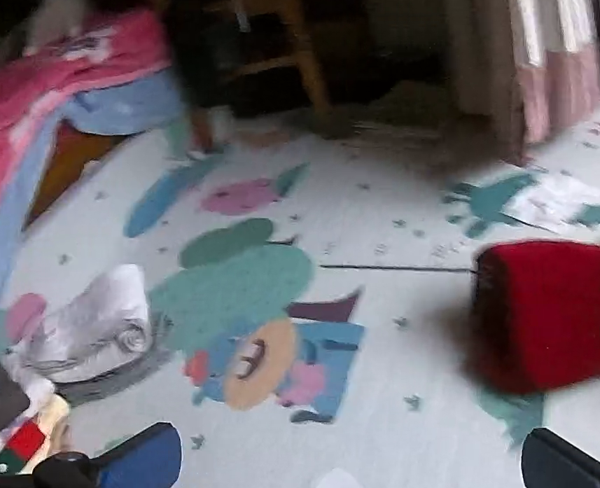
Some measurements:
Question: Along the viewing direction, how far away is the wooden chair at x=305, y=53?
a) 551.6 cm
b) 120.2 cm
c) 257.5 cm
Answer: b)

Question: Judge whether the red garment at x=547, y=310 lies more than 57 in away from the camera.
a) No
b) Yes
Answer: a)

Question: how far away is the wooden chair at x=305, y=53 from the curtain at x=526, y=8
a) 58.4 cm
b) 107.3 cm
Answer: a)

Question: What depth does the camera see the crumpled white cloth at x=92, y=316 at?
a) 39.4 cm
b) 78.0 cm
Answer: b)

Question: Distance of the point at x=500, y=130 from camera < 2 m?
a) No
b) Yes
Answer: b)

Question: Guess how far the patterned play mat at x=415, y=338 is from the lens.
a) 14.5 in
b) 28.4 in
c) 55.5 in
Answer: b)

